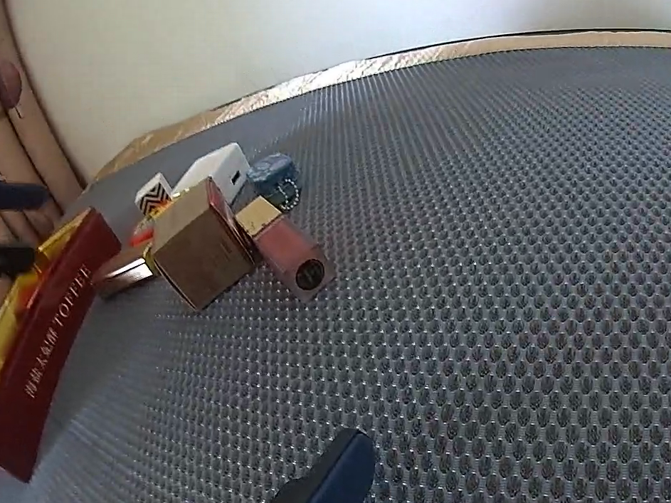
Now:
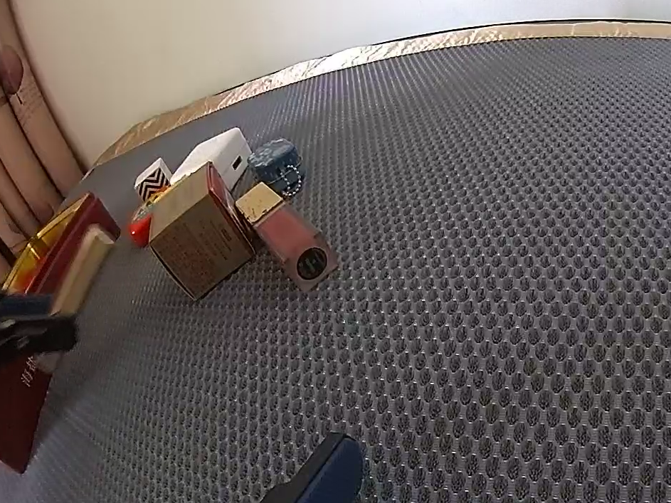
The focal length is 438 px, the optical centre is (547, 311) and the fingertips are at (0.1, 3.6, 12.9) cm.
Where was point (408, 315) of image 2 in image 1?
[403, 323]
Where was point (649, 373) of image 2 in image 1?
[636, 373]
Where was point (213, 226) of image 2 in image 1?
[214, 239]
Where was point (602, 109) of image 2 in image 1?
[591, 118]
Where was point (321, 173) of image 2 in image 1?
[318, 186]
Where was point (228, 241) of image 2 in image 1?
[228, 253]
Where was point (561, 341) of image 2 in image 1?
[551, 344]
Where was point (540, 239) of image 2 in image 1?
[530, 247]
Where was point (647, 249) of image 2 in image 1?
[634, 254]
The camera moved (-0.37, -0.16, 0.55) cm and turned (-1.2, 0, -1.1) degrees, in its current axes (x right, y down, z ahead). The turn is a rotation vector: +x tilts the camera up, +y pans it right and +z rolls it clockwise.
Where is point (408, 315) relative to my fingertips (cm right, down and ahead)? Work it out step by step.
Same point in image 1: (403, 323)
Lens distortion: small
Corrected for the turn = (403, 323) rotated by (1.2, 0, 1.1) degrees = (403, 311)
Parallax in x = 403 - 408 = -5 px, too small to triangulate
Depth ≈ 16.1 cm
Right of the camera ≈ -5.3 cm
Down from the camera ≈ 0.1 cm
From the fingertips = (right, down, depth) - fingertips = (-5.3, 0.1, 16.1) - (0.1, 3.6, 12.9) = (-5.4, -3.5, 3.2) cm
If I closed now, would that point be between the fingertips? no
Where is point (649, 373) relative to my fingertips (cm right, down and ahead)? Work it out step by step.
Same point in image 1: (636, 373)
Lens distortion: small
Corrected for the turn = (636, 373) rotated by (1.2, 0, 1.1) degrees = (635, 365)
Parallax in x = 635 - 649 = -14 px
Pixels from centre = 635 - 547 = 88 px
Depth = (focal length · move right - pixels from centre · move ahead) / parallax = (438 · (-0.37) - 88 · 0.55) / (-14) = (-162.06 - 48.4) / (-14) = -210.46 / (-14) = 15.0 cm
Right of the camera = (x - centre x) · depth / focal length = (649 - 547) · 15.0 / 438 = 3.5 cm
Down from the camera = (y - centre y) · depth / focal length = (373 - 311) · 15.0 / 438 = 2.1 cm
From the fingertips = (right, down, depth) - fingertips = (3.5, 2.1, 15.0) - (0.1, 3.6, 12.9) = (3.4, -1.5, 2.1) cm
If I closed now, would that point be between the fingertips? no
